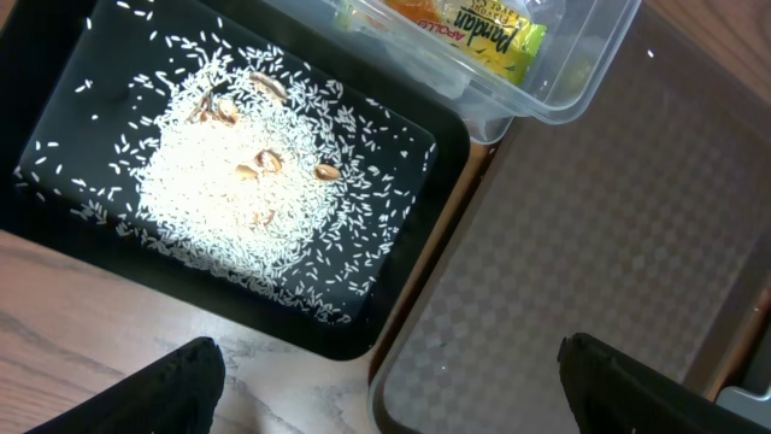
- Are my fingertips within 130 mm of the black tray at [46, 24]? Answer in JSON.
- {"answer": false}
